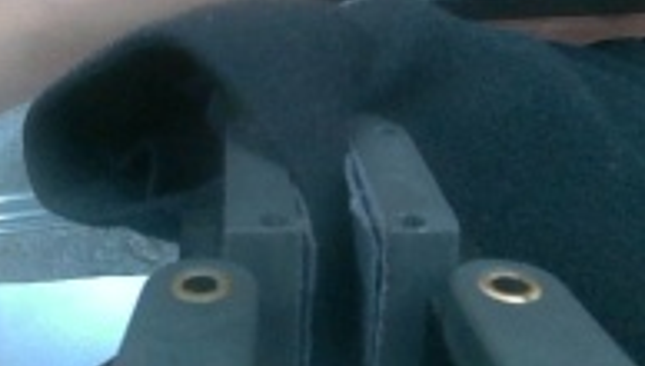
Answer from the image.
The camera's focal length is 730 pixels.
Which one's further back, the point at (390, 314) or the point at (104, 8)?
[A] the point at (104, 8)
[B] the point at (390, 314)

[A]

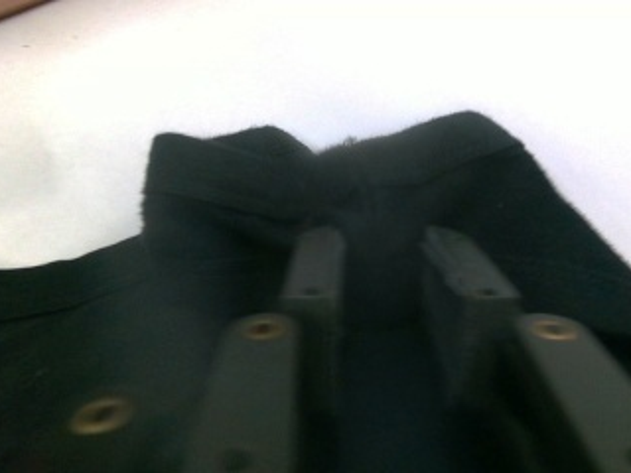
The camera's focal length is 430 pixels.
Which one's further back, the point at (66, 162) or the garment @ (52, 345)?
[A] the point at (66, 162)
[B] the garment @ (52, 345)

[A]

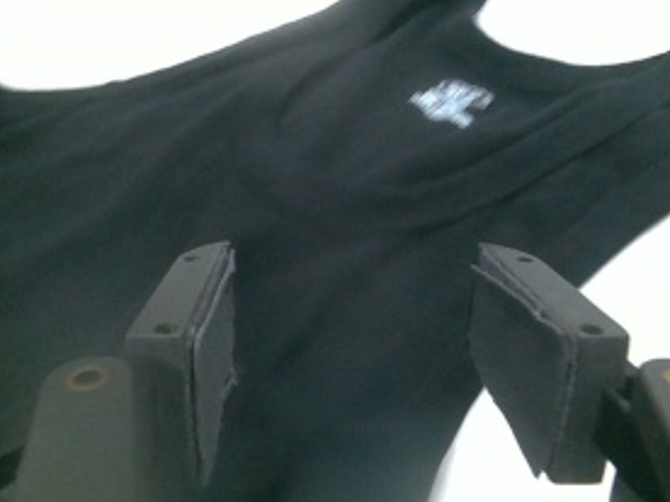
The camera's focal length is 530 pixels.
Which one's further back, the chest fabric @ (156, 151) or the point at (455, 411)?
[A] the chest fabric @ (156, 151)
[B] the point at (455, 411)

[A]

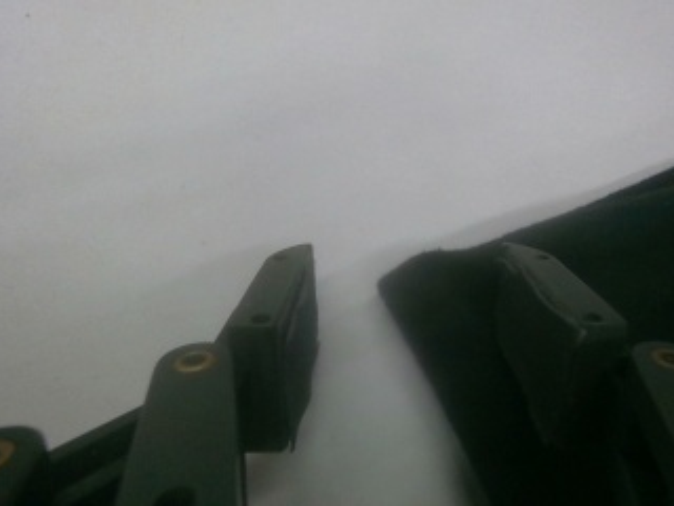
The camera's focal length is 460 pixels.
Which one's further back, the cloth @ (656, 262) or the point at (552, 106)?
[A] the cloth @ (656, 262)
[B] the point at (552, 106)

[B]

